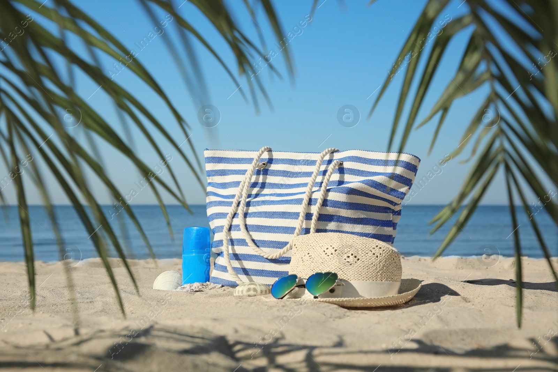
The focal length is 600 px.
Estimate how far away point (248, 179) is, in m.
1.455
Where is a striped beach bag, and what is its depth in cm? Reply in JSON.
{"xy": [297, 204], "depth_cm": 138.4}
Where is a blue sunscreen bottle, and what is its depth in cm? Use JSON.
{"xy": [196, 255], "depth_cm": 153.8}
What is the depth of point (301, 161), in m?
1.484
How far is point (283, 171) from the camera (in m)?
1.489
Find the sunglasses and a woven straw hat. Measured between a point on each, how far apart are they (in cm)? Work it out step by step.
Sunglasses: pixel (309, 284), depth ≈ 114.2 cm
Woven straw hat: pixel (353, 269), depth ≈ 117.0 cm
Gap across the image ≈ 9.0 cm
Depth gap = 117.0 - 114.2 = 2.8 cm
Straight-line distance = √(gap across the image² + depth gap²) = √(9.0² + 2.8²) = 9.4 cm
